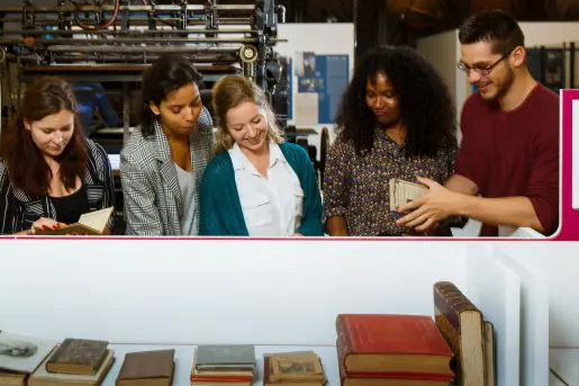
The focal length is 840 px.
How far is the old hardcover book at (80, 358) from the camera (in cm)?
171.5
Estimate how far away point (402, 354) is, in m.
1.610
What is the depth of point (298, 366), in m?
1.698
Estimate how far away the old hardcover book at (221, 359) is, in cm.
172.9
